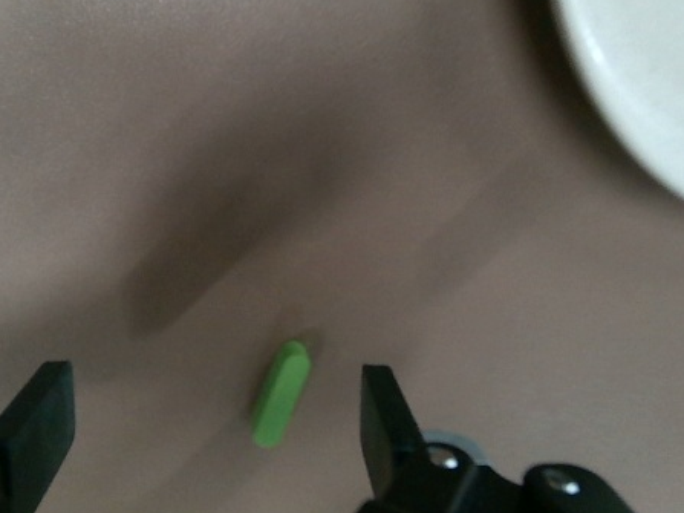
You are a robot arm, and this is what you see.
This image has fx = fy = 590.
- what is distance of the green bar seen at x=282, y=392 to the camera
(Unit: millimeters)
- 176 mm.
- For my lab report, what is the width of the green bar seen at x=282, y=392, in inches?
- 0.5 in.
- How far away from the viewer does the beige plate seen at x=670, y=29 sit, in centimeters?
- 16.9 cm.
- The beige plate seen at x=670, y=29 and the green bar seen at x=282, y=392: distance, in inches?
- 6.1 in.
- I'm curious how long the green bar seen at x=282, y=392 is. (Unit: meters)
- 0.033 m.
